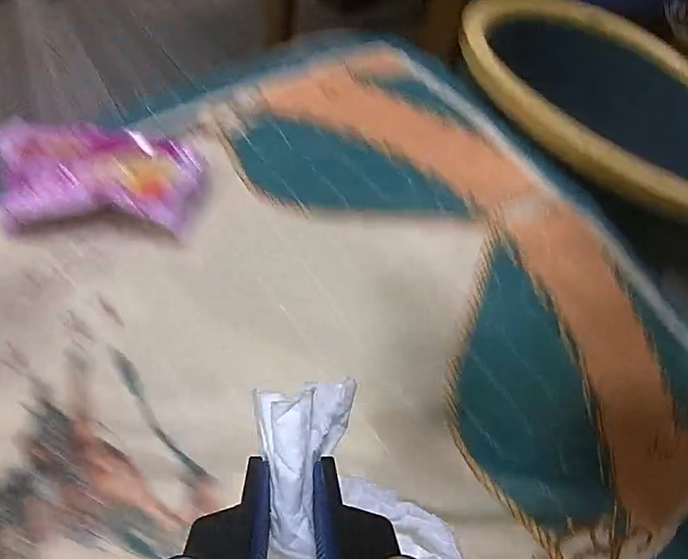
1. Which is farther away in this picture, the bin at pixel column 616, row 108 or the purple wrapper at pixel column 95, row 181?
the bin
2. What's the camera-distance offset of the mat at pixel column 168, row 344 beyond the crumpled white tissue at pixel column 299, row 442?
78mm
3. When you look at this photo, can you tell me which of the two, pixel column 9, row 514 or pixel column 564, row 308, is positioned farther away from the camera that took it?
pixel column 564, row 308
4. Say the depth of pixel column 476, row 259.
239mm
5. Work out whether pixel column 454, row 299 or pixel column 532, row 462 is the more distant one.
pixel column 454, row 299
6. From this vantage point, how far off is pixel column 567, row 331?
219mm
7. For this image, determine the depth of pixel column 645, row 174.
248mm
8. I want to know how far the bin at pixel column 616, row 108 is from pixel column 564, row 308.
333mm
